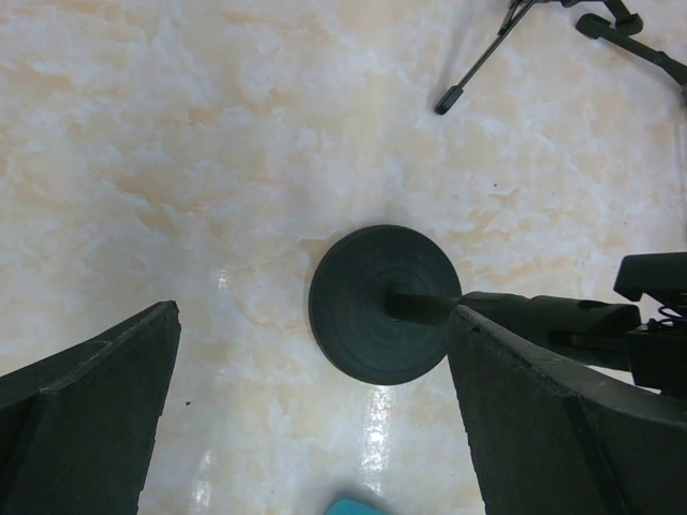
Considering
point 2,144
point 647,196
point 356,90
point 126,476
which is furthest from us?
point 647,196

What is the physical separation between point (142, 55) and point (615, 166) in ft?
1.220

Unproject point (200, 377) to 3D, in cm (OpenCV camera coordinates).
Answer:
(-9.2, 7.7, 29.0)

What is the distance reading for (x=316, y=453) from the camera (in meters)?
0.312

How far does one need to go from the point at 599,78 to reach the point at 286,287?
0.310 meters

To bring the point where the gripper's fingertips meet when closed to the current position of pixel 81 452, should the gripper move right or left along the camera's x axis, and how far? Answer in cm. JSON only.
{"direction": "left", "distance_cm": 3.9}

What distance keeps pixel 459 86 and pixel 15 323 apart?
1.078 ft

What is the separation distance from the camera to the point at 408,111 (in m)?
0.340

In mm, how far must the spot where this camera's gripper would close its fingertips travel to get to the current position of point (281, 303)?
162

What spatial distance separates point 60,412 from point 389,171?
0.283m

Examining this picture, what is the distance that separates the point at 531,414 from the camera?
3.68 inches

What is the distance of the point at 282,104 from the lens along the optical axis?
1.023 ft

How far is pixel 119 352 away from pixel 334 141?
0.247 metres

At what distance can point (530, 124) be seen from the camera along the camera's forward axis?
372 mm

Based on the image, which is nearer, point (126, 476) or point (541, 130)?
point (126, 476)

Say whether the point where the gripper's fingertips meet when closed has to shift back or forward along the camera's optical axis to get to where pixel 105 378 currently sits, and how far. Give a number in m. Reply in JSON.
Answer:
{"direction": "back", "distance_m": 0.053}

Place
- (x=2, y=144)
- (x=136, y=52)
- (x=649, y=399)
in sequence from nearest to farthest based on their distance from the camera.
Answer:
(x=649, y=399), (x=2, y=144), (x=136, y=52)

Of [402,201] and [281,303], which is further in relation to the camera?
[402,201]

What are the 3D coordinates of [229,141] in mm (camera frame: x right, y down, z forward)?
(-75, -77, 300)

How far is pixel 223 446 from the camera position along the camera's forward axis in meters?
0.293

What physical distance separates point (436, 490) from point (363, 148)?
0.250m

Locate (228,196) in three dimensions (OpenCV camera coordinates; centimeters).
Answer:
(-7.6, -4.0, 29.9)

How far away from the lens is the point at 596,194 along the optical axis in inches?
15.31

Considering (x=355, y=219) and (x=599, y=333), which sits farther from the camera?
(x=355, y=219)

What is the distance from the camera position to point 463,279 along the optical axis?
1.147ft

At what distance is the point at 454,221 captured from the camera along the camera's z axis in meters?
0.349

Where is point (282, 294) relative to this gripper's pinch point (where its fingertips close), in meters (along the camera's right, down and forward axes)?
(-0.029, 0.005, 0.159)
